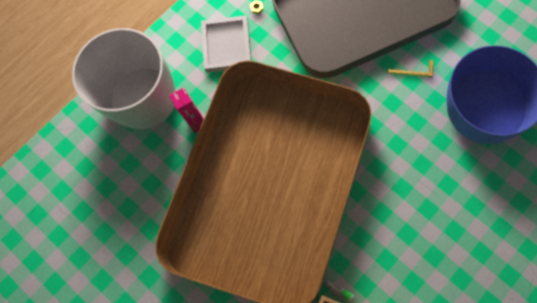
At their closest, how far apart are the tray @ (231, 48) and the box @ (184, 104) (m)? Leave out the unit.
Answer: 0.072
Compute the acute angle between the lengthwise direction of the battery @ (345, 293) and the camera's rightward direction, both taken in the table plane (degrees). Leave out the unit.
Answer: 32
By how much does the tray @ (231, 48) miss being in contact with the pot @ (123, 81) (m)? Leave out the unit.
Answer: 0.053
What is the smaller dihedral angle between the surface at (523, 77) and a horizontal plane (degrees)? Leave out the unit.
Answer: 81
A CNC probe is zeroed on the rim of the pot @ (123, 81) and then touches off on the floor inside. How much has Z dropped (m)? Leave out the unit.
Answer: 0.110
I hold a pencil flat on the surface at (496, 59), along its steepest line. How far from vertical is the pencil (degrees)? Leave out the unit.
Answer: 8
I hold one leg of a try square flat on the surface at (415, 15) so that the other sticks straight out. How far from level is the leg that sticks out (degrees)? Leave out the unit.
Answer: 90
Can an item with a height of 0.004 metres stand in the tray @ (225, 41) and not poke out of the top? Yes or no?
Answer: yes
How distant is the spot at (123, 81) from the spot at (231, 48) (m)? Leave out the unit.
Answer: 0.186
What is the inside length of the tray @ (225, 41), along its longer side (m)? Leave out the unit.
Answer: 0.075
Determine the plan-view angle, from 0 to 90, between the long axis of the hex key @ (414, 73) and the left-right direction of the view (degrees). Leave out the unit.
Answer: 7
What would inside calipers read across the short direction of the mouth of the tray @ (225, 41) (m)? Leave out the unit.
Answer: 0.063
